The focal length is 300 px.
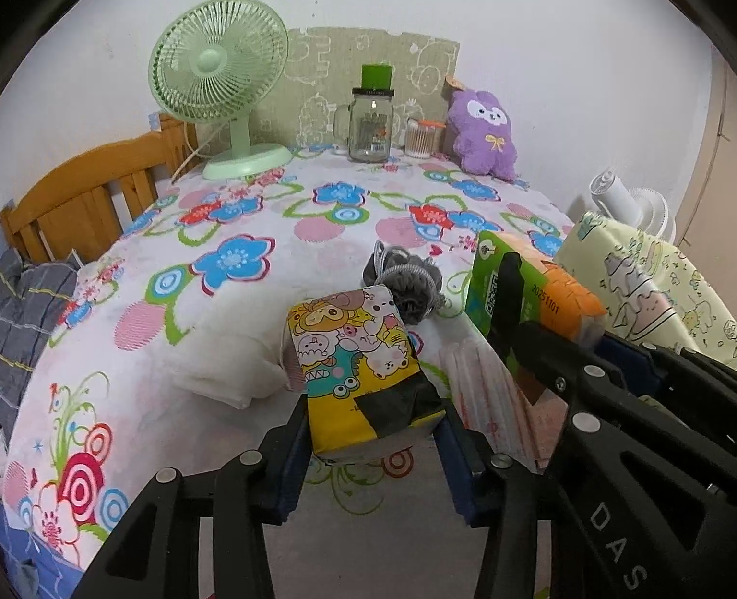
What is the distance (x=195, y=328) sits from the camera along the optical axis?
170 mm

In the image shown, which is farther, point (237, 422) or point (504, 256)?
point (237, 422)

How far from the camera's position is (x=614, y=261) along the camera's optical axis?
134mm

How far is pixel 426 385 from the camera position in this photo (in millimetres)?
107

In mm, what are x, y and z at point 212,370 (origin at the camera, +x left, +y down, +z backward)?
(85, 37, -142)

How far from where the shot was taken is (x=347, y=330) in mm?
126

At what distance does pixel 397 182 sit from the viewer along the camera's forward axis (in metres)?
0.425

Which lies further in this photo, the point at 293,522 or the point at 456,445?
the point at 293,522

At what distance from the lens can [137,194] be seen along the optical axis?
0.537 metres

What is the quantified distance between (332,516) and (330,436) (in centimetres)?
6.1

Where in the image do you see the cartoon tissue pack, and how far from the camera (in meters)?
[359, 363], 0.114 meters

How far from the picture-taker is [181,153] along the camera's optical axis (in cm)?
49.5

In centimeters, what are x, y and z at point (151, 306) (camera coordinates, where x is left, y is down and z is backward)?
(19.1, 0.2, -20.9)

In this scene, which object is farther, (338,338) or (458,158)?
(458,158)

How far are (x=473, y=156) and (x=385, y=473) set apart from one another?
21.34 inches

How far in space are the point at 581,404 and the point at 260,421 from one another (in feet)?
0.505

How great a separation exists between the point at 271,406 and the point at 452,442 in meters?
0.111

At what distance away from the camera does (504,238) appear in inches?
5.01
